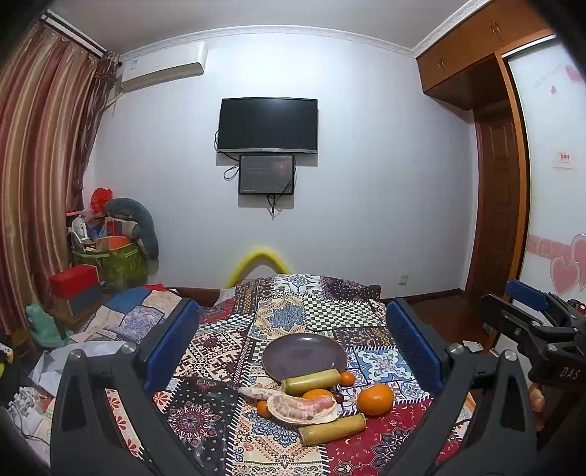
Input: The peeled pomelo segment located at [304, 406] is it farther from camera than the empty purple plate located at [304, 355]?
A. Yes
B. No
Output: B. No
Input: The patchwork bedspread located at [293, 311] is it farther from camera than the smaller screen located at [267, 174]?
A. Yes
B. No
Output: B. No
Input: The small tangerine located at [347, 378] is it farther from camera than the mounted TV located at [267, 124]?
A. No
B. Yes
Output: A. No
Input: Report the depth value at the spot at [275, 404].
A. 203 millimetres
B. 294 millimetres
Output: B. 294 millimetres
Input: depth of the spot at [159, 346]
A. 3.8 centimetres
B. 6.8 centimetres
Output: B. 6.8 centimetres
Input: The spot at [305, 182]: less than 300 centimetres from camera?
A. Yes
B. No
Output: A. Yes
